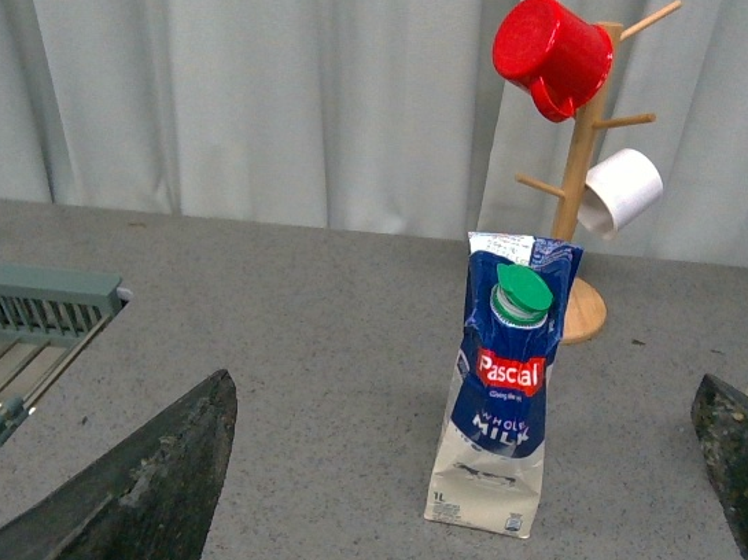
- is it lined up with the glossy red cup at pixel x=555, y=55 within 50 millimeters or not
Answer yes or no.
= no
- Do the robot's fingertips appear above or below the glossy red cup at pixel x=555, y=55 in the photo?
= below
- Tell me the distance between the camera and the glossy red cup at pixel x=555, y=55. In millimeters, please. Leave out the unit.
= 398
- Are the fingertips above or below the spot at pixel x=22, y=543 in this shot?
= above
